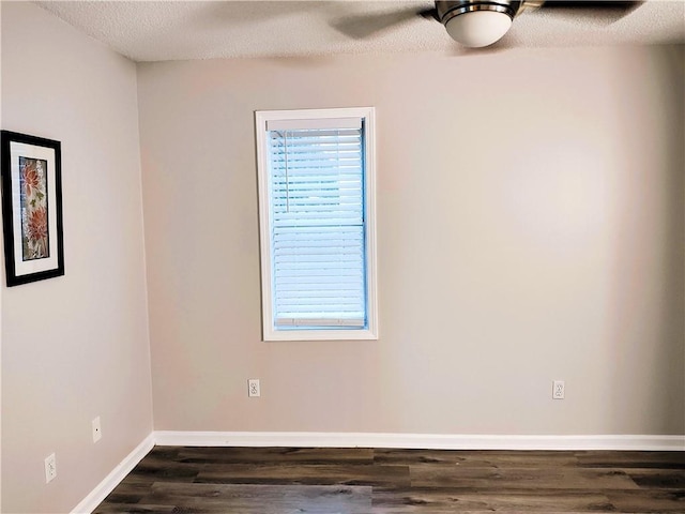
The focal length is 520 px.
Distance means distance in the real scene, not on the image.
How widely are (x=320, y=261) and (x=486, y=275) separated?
3.29 ft

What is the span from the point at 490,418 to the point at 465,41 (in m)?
2.17

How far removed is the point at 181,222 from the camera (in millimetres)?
3225

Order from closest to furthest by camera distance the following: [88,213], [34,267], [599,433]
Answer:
1. [34,267]
2. [88,213]
3. [599,433]

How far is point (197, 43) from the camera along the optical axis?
2.82 meters

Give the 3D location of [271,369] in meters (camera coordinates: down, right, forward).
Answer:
(0.71, -0.45, 3.28)

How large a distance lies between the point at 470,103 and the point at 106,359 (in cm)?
248

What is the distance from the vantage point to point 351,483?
112 inches

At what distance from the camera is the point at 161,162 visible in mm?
3203

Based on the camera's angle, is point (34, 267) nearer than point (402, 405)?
Yes

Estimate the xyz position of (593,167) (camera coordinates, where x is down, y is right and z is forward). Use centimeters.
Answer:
(-52, 146, 304)

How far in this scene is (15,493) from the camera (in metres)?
2.12

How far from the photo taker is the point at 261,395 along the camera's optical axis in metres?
3.29

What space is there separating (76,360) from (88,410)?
29 cm

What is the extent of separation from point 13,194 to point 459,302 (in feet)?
7.68

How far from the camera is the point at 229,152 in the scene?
10.4 feet

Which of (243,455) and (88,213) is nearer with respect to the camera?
(88,213)

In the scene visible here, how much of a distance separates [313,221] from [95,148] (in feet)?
4.11

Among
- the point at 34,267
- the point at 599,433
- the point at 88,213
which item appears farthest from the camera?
the point at 599,433

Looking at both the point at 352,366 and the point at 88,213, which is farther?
the point at 352,366

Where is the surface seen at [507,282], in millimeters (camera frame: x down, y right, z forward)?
(150, 986, 3123)

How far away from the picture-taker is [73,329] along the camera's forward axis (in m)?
2.50

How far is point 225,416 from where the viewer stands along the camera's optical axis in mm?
3314
